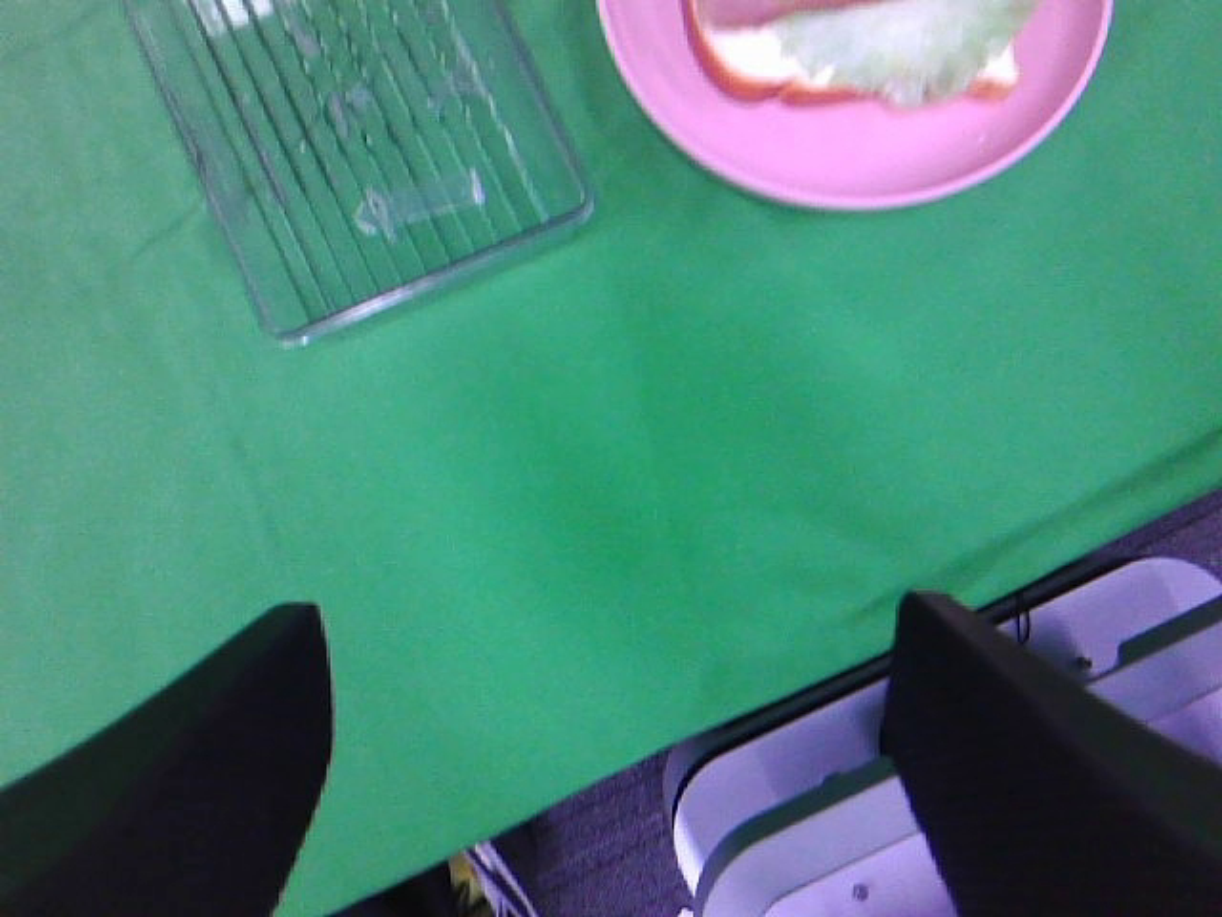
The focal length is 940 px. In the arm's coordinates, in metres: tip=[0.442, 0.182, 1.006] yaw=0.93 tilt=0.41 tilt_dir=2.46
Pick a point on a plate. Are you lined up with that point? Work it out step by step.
Plate: pixel (867, 153)
Where the gripper would land: (581, 526)
Offset right in the image: about 0.118 m
Offset up in the image: about 0.158 m
Image right, in the arm's axes = (cos(yaw), sin(yaw)) = (cos(0.93), sin(0.93)) = (0.598, 0.802)
Image up, in the arm's axes = (-sin(yaw), cos(yaw)) = (-0.802, 0.598)
Move = offset right * image right + offset up * image up = 0.118 * (0.598, 0.802) + 0.158 * (-0.802, 0.598) = (-0.056, 0.189) m
Goal = tip + move = (0.442, 0.182) + (-0.056, 0.189) = (0.386, 0.371) m
Distance to move = sqrt((-0.056)^2 + 0.189^2) = 0.197 m
Lined up (within 0.02 m)? 0.197 >= 0.02, so no
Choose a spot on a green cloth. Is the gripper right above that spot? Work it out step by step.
Green cloth: pixel (596, 501)
Where the gripper would land: (581, 526)
Offset right in the image: about 0.006 m
Offset up in the image: about 0.010 m
Image right, in the arm's axes = (cos(yaw), sin(yaw)) = (cos(0.93), sin(0.93)) = (0.598, 0.802)
Image up, in the arm's axes = (-sin(yaw), cos(yaw)) = (-0.802, 0.598)
Move = offset right * image right + offset up * image up = 0.006 * (0.598, 0.802) + 0.010 * (-0.802, 0.598) = (-0.004, 0.011) m
Goal = tip + move = (0.442, 0.182) + (-0.004, 0.011) = (0.438, 0.193) m
Distance to move = sqrt((-0.004)^2 + 0.011^2) = 0.012 m
Lined up (within 0.02 m)? 0.012 < 0.02, so yes
